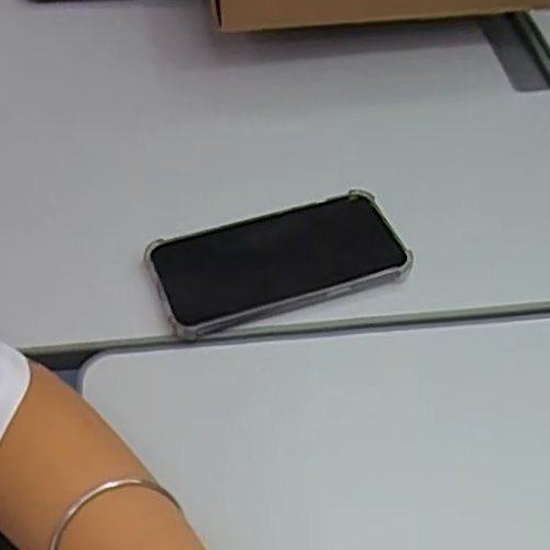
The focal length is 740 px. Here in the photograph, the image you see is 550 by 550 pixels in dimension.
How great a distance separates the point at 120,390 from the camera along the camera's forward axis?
0.47 meters

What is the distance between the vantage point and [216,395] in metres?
0.48

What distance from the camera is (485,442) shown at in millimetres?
515

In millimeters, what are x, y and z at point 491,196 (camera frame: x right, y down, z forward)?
(191, -67, 669)

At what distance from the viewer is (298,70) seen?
0.69 m

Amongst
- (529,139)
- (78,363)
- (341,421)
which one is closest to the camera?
(78,363)

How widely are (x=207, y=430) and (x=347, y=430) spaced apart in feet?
0.32

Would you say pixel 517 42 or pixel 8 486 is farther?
pixel 517 42

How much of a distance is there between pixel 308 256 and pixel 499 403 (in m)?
0.16

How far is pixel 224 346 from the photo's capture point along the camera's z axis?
458 millimetres

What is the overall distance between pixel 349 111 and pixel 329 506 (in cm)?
32.3

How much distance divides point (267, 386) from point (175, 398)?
61 mm

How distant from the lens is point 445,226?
0.71 metres

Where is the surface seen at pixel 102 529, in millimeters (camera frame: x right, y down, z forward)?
(-74, 110, 309)

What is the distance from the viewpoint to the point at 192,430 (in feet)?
1.62

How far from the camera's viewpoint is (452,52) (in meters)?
0.70

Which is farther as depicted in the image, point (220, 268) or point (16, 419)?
point (220, 268)

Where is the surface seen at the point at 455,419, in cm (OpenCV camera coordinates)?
(12.5, 10.1, 51.0)

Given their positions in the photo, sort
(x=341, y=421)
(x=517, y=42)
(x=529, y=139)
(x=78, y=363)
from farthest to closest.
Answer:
(x=517, y=42)
(x=529, y=139)
(x=341, y=421)
(x=78, y=363)

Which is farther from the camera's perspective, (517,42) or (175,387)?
(517,42)

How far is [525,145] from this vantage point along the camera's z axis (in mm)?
625

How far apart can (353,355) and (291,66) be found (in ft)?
1.04

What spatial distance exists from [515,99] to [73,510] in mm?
479
